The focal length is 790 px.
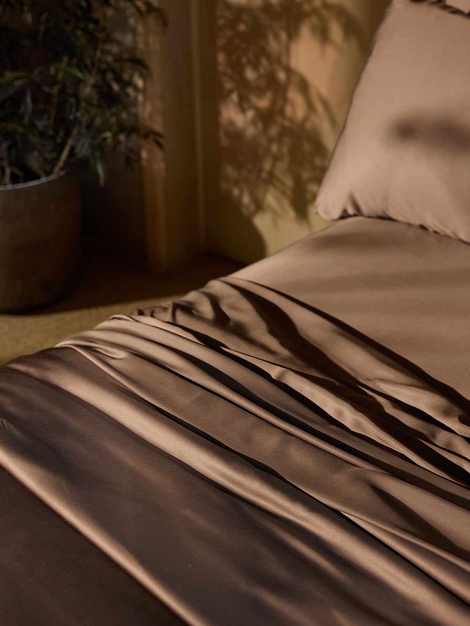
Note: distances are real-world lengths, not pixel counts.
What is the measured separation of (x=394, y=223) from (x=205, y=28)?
4.19 feet

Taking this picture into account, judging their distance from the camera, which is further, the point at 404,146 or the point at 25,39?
the point at 25,39

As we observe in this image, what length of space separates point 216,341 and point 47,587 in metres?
0.54

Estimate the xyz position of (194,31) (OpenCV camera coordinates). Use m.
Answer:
(-0.13, -0.93, 2.62)

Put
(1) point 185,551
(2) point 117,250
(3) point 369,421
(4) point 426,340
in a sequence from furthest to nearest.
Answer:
(2) point 117,250, (4) point 426,340, (3) point 369,421, (1) point 185,551

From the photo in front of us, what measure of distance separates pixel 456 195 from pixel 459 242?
0.12 meters

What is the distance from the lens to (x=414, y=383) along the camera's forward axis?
1180 mm

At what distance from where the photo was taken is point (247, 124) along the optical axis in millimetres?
2628

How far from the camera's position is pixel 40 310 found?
260cm

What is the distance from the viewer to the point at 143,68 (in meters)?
2.45

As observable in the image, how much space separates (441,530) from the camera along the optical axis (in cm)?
92

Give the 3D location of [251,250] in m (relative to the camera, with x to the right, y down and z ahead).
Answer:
(0.06, -0.22, 2.83)

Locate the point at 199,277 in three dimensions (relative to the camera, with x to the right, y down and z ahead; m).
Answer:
(-0.12, -0.13, 2.80)

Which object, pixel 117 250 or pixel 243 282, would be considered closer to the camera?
pixel 243 282

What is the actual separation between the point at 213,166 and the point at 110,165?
0.38 meters

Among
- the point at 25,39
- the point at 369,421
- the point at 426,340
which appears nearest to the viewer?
the point at 369,421

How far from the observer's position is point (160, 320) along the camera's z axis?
4.53 feet

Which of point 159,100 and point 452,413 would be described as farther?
point 159,100

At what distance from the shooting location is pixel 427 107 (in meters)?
1.53

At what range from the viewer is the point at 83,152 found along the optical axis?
93.4 inches

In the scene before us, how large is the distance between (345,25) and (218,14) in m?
0.47

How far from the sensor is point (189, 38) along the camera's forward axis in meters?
2.62

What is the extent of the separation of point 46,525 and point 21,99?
2.01 meters
